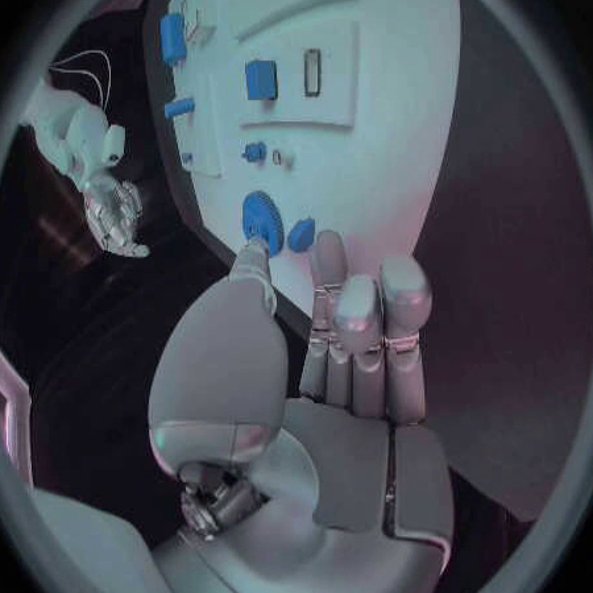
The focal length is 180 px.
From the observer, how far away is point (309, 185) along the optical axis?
0.404 ft

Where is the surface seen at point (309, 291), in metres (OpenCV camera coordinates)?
(0.013, -0.004, 0.185)

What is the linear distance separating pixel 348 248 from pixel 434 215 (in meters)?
0.063

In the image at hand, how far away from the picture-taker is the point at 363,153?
0.086 meters

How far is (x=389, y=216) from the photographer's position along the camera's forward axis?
3.71 inches

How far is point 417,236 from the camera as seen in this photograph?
88 mm

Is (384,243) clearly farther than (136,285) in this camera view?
No

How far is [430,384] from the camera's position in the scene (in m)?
0.127

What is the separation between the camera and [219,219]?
25.8 centimetres

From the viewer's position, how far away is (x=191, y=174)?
0.858 feet

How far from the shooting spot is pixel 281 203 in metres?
0.151

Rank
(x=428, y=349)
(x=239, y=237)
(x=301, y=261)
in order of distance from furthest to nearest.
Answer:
(x=239, y=237) > (x=301, y=261) > (x=428, y=349)

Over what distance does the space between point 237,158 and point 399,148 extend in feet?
0.513

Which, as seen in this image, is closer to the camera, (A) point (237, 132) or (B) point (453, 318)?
(B) point (453, 318)

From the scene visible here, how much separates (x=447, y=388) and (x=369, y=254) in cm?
12.2

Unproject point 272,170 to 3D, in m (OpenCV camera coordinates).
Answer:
(-0.021, -0.088, 0.140)

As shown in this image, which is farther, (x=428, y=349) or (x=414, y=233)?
(x=428, y=349)

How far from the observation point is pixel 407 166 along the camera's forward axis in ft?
0.240

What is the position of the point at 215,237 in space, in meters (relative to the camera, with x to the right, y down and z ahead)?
(-0.151, -0.088, 0.305)

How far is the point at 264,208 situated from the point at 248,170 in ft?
0.137

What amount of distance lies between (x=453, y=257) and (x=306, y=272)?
0.124 meters

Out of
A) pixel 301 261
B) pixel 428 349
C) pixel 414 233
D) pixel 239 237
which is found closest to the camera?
pixel 414 233
